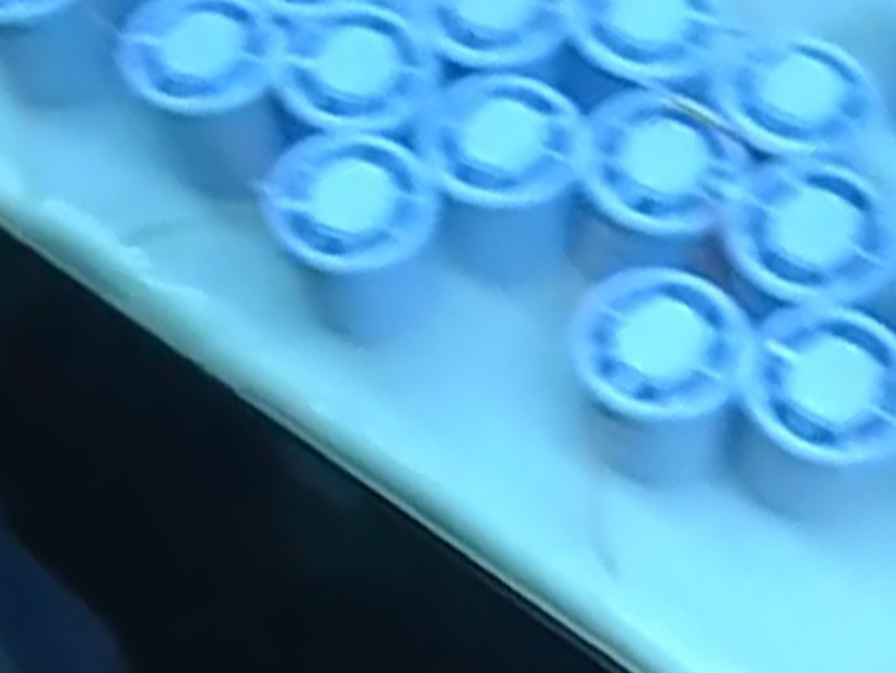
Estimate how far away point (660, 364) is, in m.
0.48
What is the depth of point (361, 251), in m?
0.51
